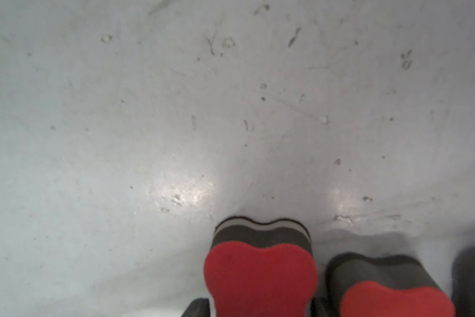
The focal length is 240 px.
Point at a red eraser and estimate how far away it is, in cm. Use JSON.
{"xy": [260, 316], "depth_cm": 8.1}
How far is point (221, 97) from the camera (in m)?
0.081
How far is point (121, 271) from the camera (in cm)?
10.5
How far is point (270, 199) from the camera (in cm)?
9.1
